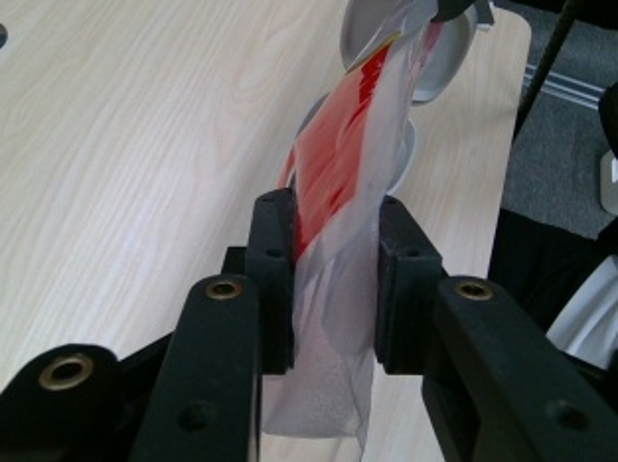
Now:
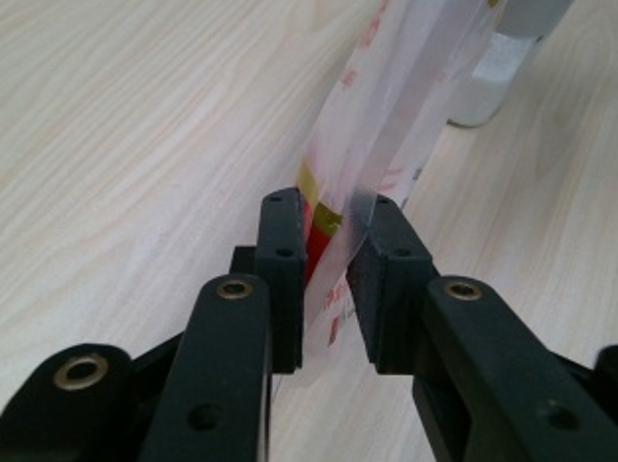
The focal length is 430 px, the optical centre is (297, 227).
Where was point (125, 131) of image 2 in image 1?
[83, 309]
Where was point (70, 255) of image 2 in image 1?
hidden
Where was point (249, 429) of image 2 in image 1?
on the gripper
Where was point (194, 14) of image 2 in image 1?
[115, 174]
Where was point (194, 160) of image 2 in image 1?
[143, 326]
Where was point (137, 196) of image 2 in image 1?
hidden
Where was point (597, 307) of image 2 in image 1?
hidden
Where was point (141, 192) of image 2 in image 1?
hidden
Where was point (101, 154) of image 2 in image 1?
[70, 335]
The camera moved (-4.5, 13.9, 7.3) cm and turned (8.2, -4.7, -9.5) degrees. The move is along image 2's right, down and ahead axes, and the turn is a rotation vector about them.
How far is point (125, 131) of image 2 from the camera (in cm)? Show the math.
Match in image 1: (83, 309)
Lens distortion: small
Without the rotation = (83, 309) rotated by (-8.2, 4.7, 9.5) degrees = (104, 336)
Shift in y = 336 − 131 = 205 px
Pixels from centre = 336 − 227 = 109 px
Depth = (focal length × move down − pixels from centre × move ahead) ÷ shift = (430 × 13.9 − 109 × 7.3) ÷ 205 = (5977 − 795.7) ÷ 205 = 5181.3 ÷ 205 = 25.3 cm
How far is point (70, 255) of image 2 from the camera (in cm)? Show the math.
Match in image 1: hidden, so can't triangulate
Depth by eye ≈ 21.2 cm
